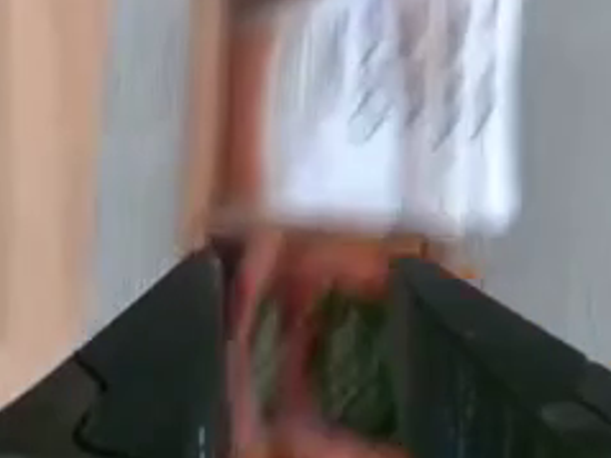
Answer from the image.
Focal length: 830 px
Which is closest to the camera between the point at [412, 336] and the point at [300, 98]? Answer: point at [412, 336]
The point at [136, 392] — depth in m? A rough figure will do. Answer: 0.07
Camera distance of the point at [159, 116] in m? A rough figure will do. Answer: 0.29
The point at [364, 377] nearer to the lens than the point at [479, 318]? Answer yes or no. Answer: No.
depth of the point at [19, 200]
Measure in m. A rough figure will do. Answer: 0.29
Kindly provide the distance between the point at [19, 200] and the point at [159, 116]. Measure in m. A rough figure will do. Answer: 0.06
